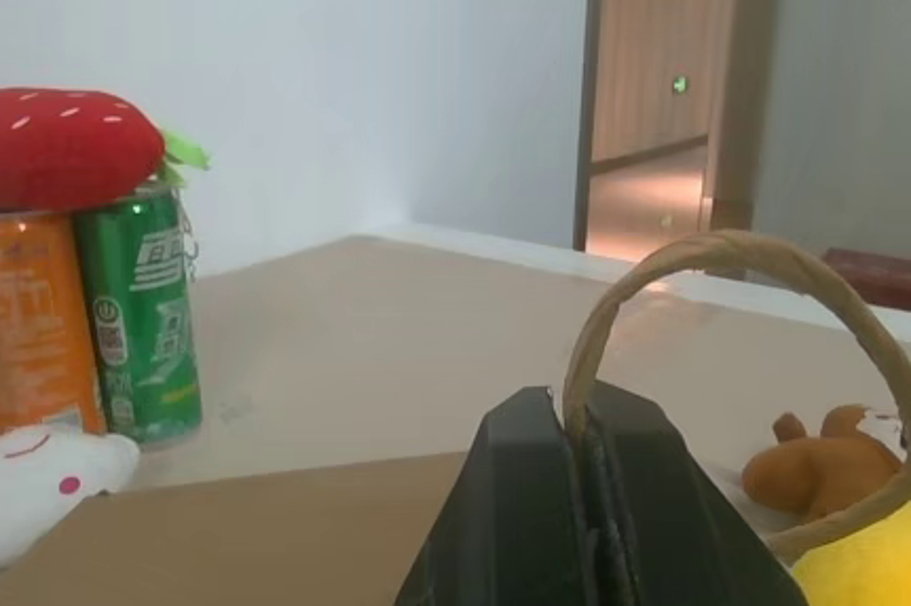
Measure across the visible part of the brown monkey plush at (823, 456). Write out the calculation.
Actual size ≈ 6.5 cm
Edge pixels: (755, 501), (861, 431)
Size in the image = √((861 - 755)² + (501 - 431)²) = 127 px
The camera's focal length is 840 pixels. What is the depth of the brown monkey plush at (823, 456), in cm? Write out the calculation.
Distance from the camera = focal length × actual size / size in the image = 840 × 6.5 / 127 = 43.0 cm
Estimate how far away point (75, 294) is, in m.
0.430
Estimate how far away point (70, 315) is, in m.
0.429
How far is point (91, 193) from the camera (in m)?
0.407
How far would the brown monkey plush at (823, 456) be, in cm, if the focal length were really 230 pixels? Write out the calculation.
Distance from the camera = focal length × actual size / size in the image = 230 × 6.5 / 127 = 11.8 cm
